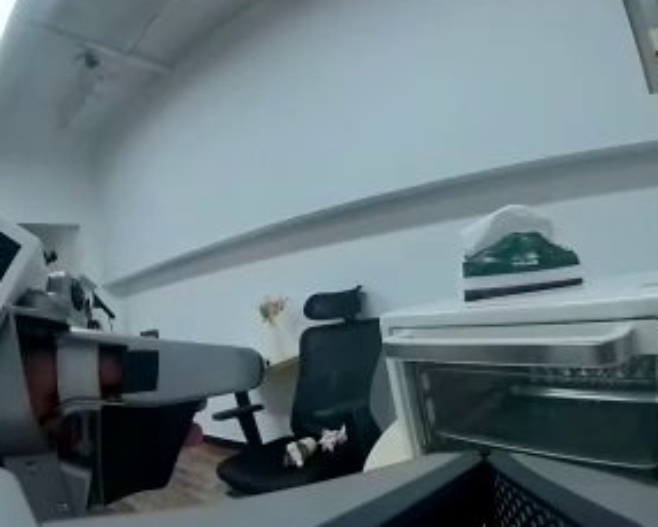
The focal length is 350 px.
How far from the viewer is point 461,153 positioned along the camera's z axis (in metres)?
1.323

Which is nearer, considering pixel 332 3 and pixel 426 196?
pixel 426 196

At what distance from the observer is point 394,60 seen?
5.033ft

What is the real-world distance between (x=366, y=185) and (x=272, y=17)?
1.418 metres

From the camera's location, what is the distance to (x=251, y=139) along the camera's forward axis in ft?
6.979

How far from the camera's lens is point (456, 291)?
1460 millimetres

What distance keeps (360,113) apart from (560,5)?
1.018 m

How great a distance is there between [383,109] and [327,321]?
1.066 meters

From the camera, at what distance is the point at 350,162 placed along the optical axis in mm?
1669

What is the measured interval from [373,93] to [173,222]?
5.765ft

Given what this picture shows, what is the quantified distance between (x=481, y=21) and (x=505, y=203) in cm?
82.8

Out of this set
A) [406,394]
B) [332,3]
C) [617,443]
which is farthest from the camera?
[332,3]

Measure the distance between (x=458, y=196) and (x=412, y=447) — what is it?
4.089ft

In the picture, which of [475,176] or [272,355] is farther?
[272,355]

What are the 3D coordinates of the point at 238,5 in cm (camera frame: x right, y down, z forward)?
(-78.2, -176.7, 234.9)

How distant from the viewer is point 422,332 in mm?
396

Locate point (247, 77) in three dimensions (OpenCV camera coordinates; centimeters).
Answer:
(-57.0, -113.2, 220.5)

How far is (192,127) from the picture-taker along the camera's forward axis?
2567mm

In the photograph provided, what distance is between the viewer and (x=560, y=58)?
3.469ft

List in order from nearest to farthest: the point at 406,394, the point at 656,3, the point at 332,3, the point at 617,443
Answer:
the point at 617,443
the point at 406,394
the point at 656,3
the point at 332,3

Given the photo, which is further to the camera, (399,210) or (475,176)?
(399,210)

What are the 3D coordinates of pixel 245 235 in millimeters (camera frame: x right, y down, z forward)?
(-491, -159, 2193)

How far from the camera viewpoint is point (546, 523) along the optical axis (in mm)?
59
